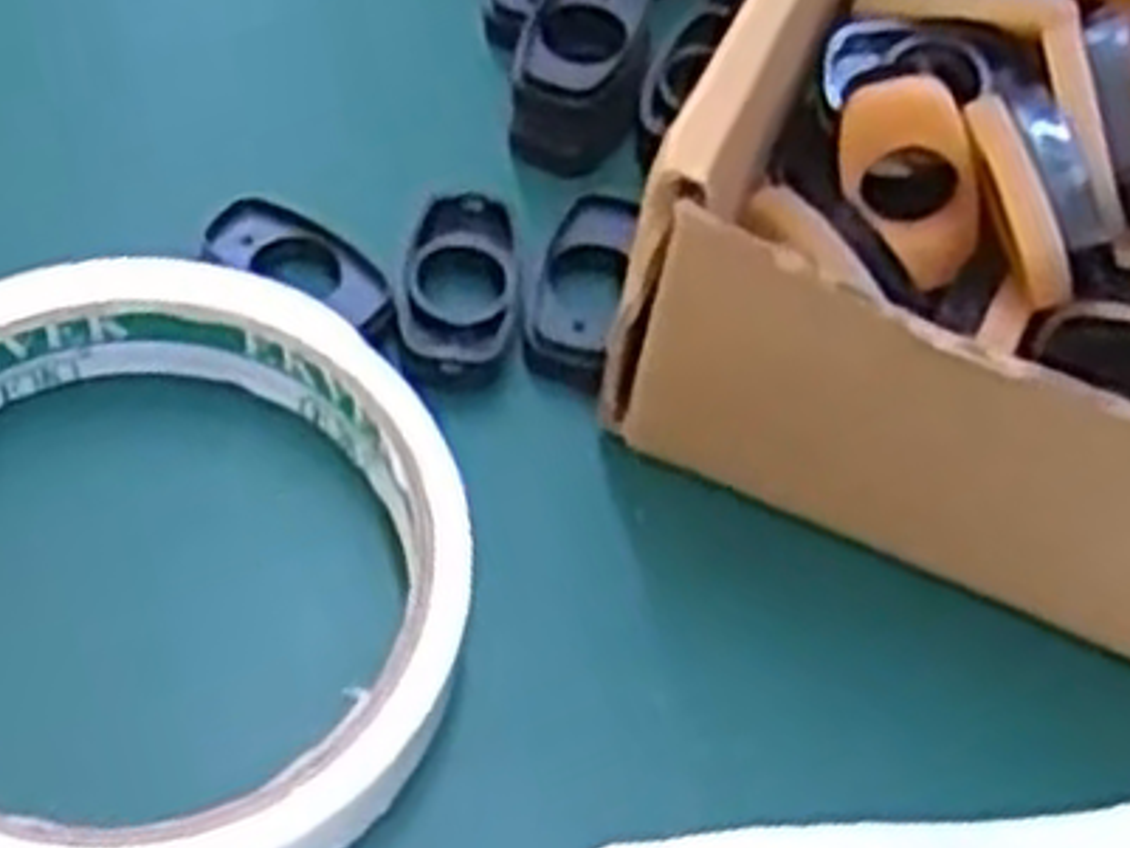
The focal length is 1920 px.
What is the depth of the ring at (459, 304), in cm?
29.0
